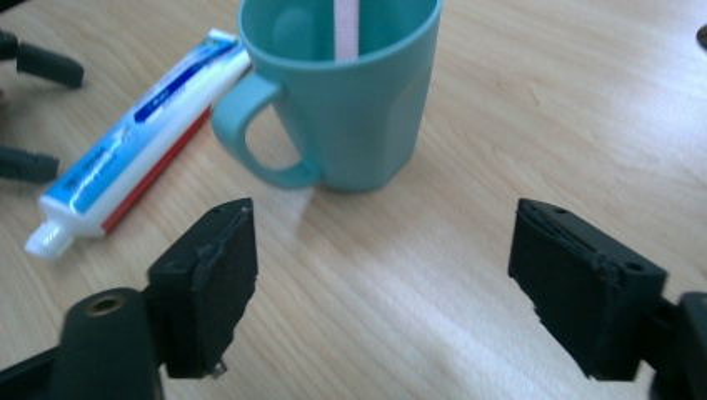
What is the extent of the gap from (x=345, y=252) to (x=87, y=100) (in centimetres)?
25.4

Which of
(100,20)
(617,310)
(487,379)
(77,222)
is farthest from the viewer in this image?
(100,20)

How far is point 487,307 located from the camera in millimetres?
179

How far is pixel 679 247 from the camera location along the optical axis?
0.603ft

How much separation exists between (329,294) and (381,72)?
0.374 feet

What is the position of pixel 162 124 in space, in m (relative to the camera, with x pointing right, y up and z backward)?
(-0.123, 0.049, -0.234)

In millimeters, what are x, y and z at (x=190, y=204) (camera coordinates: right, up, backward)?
(-103, -3, -229)

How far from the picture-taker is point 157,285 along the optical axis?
0.208 ft

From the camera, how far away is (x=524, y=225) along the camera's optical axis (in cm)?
8.7

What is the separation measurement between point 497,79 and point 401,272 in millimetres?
159

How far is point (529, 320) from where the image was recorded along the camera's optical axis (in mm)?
174

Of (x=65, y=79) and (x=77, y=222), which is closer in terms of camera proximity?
(x=77, y=222)

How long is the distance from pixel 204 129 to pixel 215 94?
0.087 feet

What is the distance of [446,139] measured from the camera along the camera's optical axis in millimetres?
233

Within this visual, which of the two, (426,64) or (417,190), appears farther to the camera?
(417,190)

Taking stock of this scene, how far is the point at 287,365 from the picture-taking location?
0.574 feet

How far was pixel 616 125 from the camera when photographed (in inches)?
8.86

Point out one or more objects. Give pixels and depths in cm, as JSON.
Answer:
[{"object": "tube", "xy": [139, 145], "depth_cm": 22.3}, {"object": "cup", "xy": [350, 109], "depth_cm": 14.9}]
